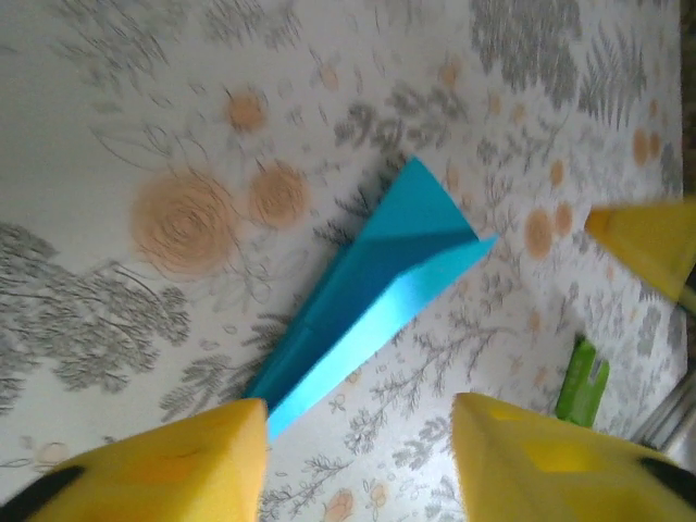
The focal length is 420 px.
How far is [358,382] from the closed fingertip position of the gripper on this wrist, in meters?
0.13

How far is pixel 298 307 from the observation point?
19.9cm

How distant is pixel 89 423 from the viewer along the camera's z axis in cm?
14.9

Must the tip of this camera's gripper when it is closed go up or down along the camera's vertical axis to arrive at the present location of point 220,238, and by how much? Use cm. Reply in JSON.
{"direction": "up", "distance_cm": 4.4}

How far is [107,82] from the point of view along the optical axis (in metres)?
0.15

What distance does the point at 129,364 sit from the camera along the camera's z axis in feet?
0.51

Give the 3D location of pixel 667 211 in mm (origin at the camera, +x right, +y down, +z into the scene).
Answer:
(124, -20, 164)

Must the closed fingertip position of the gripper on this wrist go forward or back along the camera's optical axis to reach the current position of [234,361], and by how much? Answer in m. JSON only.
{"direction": "forward", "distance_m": 0.087}

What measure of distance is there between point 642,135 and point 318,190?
0.41 m

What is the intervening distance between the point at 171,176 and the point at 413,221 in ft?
0.39

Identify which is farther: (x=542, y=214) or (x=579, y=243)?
(x=579, y=243)

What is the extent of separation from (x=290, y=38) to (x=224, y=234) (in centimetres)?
9.4

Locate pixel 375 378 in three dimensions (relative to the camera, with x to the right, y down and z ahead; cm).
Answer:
(1.3, 6.4, 23.0)

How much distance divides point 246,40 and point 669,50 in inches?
20.67

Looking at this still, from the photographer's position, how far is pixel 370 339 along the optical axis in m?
0.20

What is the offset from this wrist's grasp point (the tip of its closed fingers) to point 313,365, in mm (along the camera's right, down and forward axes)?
(-18, 11, 90)

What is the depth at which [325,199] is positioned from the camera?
20.6 cm

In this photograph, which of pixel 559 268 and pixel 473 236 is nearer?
pixel 473 236

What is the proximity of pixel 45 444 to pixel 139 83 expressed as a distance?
0.428ft

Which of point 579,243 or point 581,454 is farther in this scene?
point 579,243

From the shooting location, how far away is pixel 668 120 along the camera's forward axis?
0.49m

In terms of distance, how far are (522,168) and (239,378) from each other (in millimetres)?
244

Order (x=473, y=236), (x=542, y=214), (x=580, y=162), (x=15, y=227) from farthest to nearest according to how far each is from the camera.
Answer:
1. (x=580, y=162)
2. (x=542, y=214)
3. (x=473, y=236)
4. (x=15, y=227)

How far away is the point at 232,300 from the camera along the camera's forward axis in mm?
179

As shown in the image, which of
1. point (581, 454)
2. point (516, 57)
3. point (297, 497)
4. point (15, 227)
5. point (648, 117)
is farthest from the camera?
point (648, 117)

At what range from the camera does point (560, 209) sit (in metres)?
0.34

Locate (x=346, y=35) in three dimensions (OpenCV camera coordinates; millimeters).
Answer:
(-3, -112, 209)
